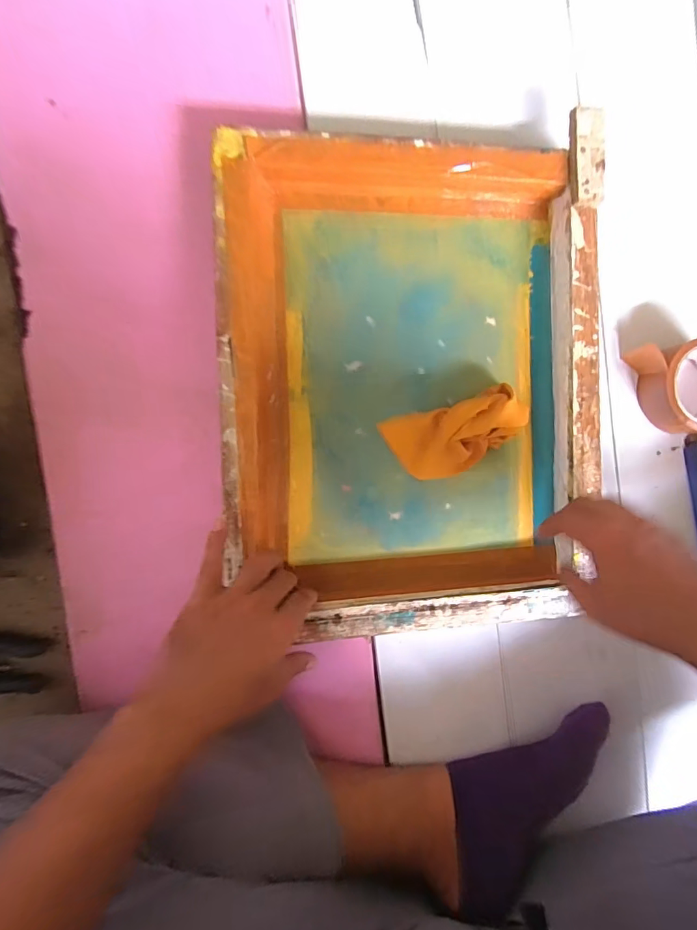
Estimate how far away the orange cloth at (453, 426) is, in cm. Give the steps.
Endpoints: (390, 451), (529, 408)
Actual size ≈ 14.9 cm
Apparent size = √((529 - 390)² + (451 - 408)²) = 145 px
Focal length ≈ 450 px
Distance = focal length × actual size / apparent size = 450 × 14.9 / 145 = 46.2 cm
